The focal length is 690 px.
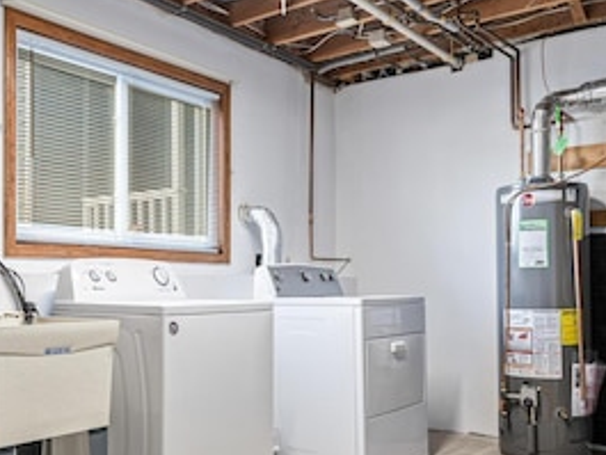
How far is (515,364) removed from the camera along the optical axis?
13.0 ft

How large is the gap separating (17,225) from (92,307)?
57 centimetres

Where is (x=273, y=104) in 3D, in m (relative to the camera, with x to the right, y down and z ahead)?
(-0.21, -0.79, 4.62)

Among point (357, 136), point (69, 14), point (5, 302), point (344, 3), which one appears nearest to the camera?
point (5, 302)

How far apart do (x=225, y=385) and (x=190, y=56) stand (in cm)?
204

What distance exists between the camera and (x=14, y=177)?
9.38 feet

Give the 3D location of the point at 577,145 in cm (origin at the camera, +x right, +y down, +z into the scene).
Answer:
(161, -47, 441)

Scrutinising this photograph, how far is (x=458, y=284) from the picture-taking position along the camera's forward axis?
467 centimetres

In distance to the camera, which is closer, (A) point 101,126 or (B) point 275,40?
(A) point 101,126

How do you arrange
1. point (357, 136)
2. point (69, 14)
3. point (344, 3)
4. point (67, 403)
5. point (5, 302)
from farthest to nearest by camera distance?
point (357, 136)
point (344, 3)
point (69, 14)
point (5, 302)
point (67, 403)

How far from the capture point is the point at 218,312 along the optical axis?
8.60 feet

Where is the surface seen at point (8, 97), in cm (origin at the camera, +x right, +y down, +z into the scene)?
(-126, -55, 288)

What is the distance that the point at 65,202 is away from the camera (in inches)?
125

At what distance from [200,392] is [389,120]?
9.91 feet

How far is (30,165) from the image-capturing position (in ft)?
9.93

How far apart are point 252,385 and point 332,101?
2983mm

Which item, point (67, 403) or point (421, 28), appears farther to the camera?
point (421, 28)

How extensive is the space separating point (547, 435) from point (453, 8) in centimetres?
241

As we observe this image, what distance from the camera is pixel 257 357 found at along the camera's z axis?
2805mm

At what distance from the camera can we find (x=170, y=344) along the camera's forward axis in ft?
7.94

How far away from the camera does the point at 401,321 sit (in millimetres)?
3615

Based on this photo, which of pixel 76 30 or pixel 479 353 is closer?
pixel 76 30

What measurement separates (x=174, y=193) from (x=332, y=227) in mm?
1613
